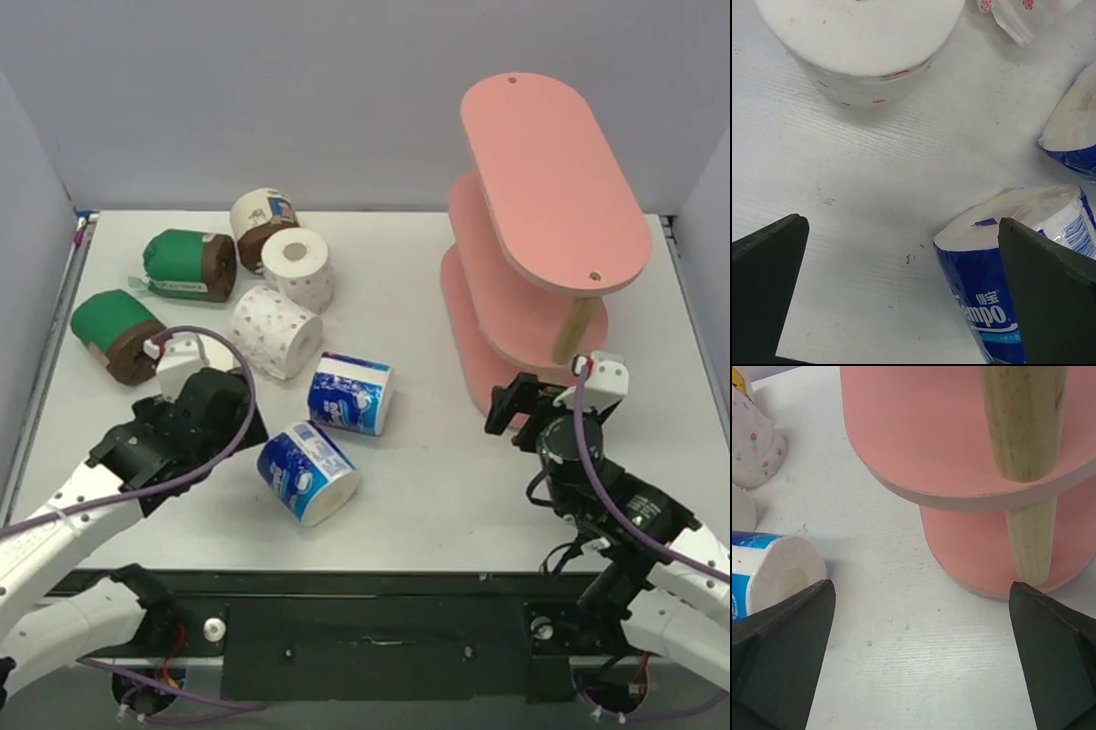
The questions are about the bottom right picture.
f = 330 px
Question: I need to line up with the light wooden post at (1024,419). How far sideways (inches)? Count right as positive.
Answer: +1.5

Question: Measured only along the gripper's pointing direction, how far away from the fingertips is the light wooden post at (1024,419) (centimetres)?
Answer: 3.2

